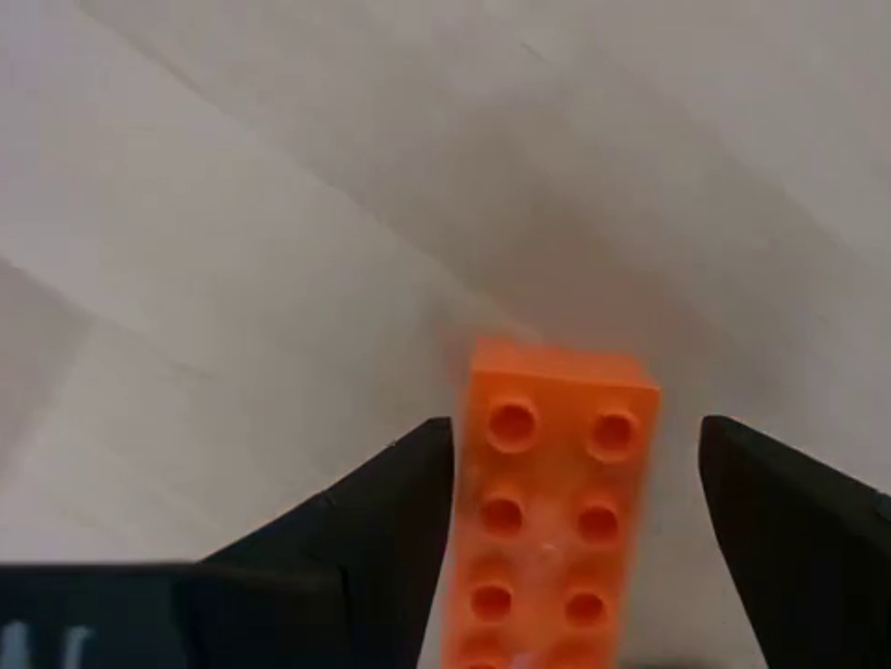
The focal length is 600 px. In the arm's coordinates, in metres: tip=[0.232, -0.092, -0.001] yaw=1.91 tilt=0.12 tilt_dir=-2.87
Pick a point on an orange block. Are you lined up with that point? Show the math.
Orange block: pixel (561, 409)
Going straight down, the gripper lands at: (574, 441)
Offset right in the image ≈ -0.004 m
Offset up in the image ≈ 0.012 m
Image right, in the arm's axes = (cos(yaw), sin(yaw)) = (cos(1.91), sin(1.91)) = (-0.333, 0.943)
Image up, in the arm's axes = (-sin(yaw), cos(yaw)) = (-0.943, -0.333)
Move = offset right * image right + offset up * image up = -0.004 * (-0.333, 0.943) + 0.012 * (-0.943, -0.333) = (-0.010, -0.008) m
Goal = tip + move = (0.232, -0.092) + (-0.010, -0.008) = (0.222, -0.100) m
Distance to move = sqrt((-0.010)^2 + (-0.008)^2) = 0.013 m
Lined up (within 0.02 m)? 0.013 < 0.02, so yes
